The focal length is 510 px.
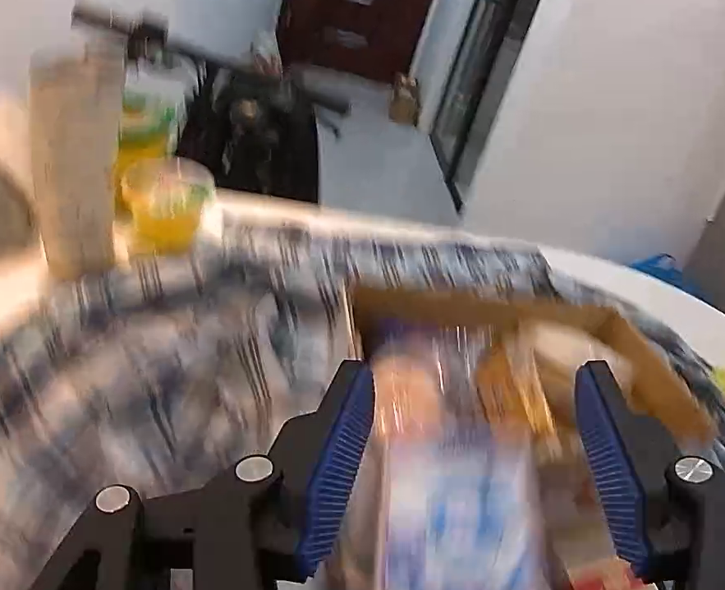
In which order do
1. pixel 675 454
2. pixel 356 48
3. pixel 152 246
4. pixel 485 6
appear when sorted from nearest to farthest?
pixel 675 454 < pixel 152 246 < pixel 485 6 < pixel 356 48

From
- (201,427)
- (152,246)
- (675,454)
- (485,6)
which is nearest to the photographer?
(675,454)

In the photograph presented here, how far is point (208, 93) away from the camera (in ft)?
2.327

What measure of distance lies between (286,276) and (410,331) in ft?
0.490

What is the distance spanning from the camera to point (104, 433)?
0.252 metres

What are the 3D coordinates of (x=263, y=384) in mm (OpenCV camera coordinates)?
(-64, 57, 313)

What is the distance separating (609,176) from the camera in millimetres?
1610

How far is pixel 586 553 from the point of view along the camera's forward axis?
25.2 centimetres

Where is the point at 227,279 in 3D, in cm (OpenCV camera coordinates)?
(-11.2, -1.1, 40.6)

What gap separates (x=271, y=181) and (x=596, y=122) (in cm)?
108.6

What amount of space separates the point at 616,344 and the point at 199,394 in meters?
0.296

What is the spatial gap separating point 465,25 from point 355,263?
2.876 meters

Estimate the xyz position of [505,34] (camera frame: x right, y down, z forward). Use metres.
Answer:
(0.647, -1.251, 2.127)

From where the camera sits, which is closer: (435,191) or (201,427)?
(201,427)

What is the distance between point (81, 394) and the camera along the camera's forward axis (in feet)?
0.883

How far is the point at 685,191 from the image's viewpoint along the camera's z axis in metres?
1.632

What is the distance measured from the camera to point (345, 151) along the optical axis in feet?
9.059

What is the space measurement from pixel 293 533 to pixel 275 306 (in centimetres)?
30.0

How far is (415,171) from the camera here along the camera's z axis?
2.762m

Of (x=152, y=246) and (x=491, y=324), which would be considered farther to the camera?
(x=152, y=246)

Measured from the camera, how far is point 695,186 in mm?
1615

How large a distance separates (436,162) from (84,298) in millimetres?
2815

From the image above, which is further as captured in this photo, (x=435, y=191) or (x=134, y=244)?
(x=435, y=191)
